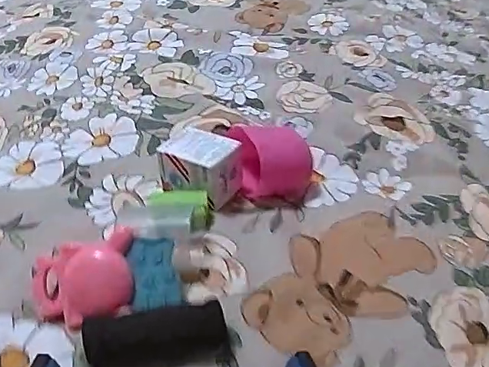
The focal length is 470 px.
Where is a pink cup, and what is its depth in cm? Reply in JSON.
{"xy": [276, 158], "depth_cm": 36.5}
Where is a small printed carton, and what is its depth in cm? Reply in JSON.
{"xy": [194, 161], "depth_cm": 35.8}
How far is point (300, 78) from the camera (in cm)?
51.1
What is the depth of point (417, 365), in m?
0.27
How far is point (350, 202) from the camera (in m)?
0.38
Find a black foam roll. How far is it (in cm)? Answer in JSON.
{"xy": [173, 335], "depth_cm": 27.2}
